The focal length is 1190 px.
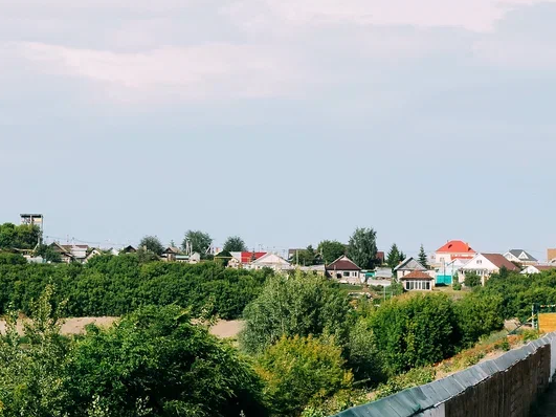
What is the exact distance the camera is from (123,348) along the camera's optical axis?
81.8ft

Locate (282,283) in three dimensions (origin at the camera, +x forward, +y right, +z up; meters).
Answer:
(49.76, 0.16, -3.14)

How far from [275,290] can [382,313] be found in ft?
52.0

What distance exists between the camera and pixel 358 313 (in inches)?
2335

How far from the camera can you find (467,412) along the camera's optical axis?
11.9 metres

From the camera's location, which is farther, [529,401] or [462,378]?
[529,401]

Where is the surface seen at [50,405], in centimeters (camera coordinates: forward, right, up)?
(2173, -420, -366)

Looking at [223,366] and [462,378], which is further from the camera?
[223,366]

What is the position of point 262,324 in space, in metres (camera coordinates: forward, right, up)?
(48.95, -0.66, -4.78)

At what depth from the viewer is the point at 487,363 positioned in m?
15.8

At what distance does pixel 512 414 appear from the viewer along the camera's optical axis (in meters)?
17.6

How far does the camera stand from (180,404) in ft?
81.9

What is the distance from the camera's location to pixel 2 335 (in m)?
23.2

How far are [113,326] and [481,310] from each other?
48.4 metres

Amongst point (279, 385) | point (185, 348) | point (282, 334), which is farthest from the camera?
point (282, 334)

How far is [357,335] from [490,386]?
117 feet

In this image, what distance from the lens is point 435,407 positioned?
31.7 ft

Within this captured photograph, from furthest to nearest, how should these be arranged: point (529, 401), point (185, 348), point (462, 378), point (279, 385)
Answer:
point (279, 385), point (185, 348), point (529, 401), point (462, 378)

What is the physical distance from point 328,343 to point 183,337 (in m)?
16.9

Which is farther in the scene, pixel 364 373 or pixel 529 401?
pixel 364 373

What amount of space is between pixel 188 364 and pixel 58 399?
514 cm

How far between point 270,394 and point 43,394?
10.6 meters

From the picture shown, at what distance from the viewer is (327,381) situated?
38117 millimetres
